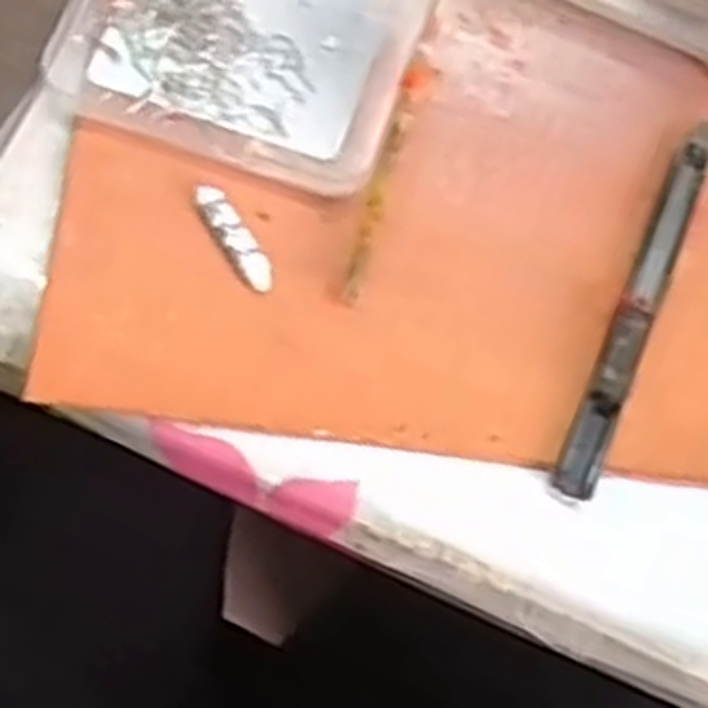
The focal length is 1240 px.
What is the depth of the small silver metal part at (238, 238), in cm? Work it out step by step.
Edges: (199, 185), (270, 291)
Physical size ≈ 3.8 cm
Size in pixels = √((270 - 199)² + (291 - 185)²) = 128 px
Depth = focal length × physical size / size in pixels = 1240 × 3.8 / 128 = 36.8 cm
